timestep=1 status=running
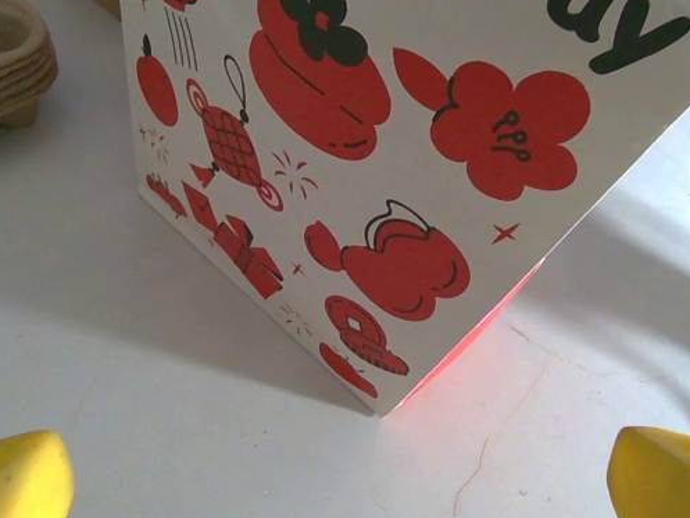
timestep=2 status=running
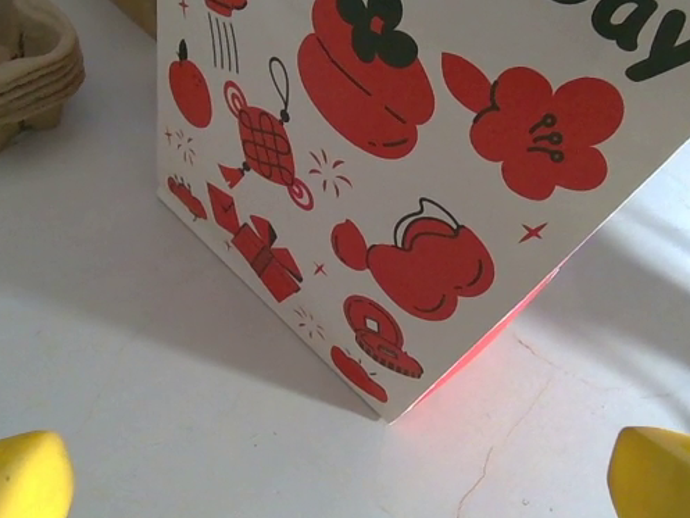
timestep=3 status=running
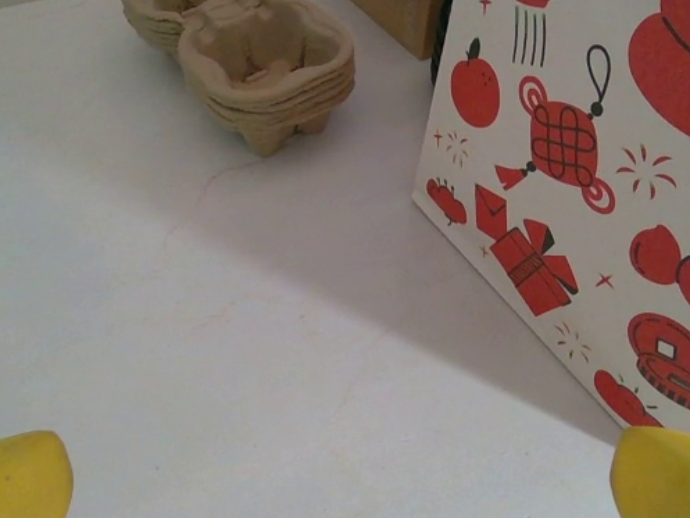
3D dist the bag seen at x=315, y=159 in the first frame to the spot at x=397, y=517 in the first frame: 19 cm
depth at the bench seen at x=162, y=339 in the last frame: 31 cm
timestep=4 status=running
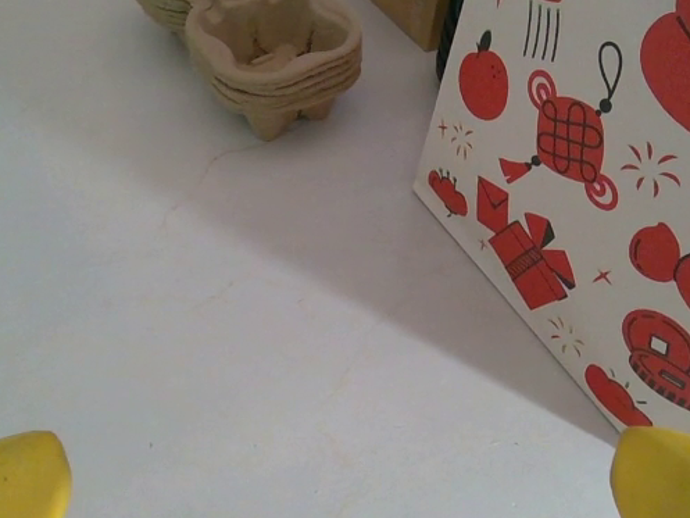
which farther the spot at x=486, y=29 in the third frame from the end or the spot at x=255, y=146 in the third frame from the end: the spot at x=255, y=146 in the third frame from the end
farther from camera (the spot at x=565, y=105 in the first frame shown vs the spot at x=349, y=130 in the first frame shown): the spot at x=349, y=130 in the first frame shown
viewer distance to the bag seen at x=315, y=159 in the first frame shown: 21 cm
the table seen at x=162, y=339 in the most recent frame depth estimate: 30 cm
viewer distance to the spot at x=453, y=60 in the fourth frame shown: 28 cm
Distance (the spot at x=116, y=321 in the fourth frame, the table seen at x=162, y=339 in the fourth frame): 3 cm
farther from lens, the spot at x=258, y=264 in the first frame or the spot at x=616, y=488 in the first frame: the spot at x=258, y=264 in the first frame
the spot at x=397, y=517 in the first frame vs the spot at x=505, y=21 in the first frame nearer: the spot at x=505, y=21 in the first frame
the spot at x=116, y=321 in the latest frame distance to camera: 31 cm
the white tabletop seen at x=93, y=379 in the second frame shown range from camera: 28 cm
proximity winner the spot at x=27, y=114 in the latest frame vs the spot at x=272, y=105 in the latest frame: the spot at x=272, y=105 in the latest frame
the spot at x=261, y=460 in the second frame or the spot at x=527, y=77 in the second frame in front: the spot at x=527, y=77 in the second frame
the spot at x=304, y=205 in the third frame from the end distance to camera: 25 cm
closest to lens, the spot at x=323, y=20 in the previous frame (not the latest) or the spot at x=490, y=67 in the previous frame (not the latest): the spot at x=490, y=67 in the previous frame (not the latest)
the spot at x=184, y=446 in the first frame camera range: 27 cm
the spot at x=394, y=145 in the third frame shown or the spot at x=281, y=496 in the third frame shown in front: the spot at x=281, y=496 in the third frame shown
